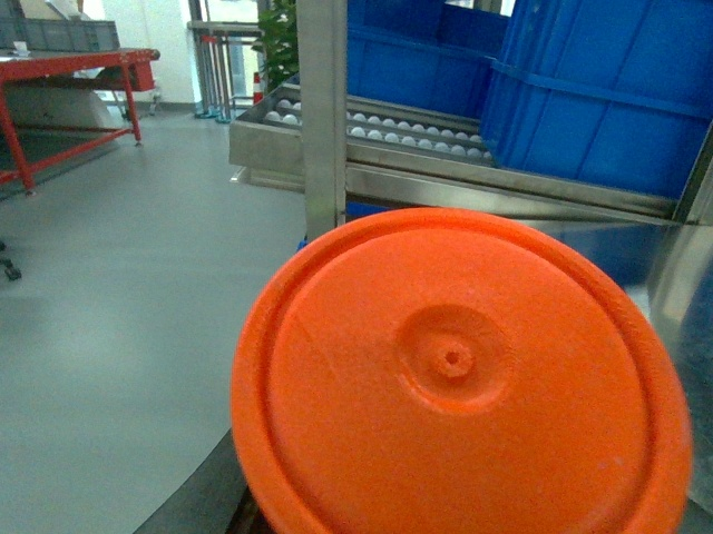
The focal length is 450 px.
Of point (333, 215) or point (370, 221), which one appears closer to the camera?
point (370, 221)

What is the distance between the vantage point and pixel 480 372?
0.07 m

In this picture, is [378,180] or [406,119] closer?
[378,180]

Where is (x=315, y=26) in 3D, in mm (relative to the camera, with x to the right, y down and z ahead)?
(-65, -340, 606)

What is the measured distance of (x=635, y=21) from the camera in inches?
26.69

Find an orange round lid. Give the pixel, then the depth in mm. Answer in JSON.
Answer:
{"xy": [457, 379], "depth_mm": 68}

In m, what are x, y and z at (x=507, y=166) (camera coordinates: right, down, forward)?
(0.259, -0.201, 0.814)

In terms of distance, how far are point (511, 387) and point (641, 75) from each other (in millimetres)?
841

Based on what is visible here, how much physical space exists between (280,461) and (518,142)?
0.82 meters

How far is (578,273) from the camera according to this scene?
6.9 cm

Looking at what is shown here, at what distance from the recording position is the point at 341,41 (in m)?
0.62

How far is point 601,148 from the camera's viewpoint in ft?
2.55

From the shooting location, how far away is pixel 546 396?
6.7 cm

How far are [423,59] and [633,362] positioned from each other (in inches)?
47.80

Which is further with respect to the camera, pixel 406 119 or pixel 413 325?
pixel 406 119

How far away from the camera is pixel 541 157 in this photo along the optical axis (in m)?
0.79

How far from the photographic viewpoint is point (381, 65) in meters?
1.14

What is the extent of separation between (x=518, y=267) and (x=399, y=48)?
1.19 metres
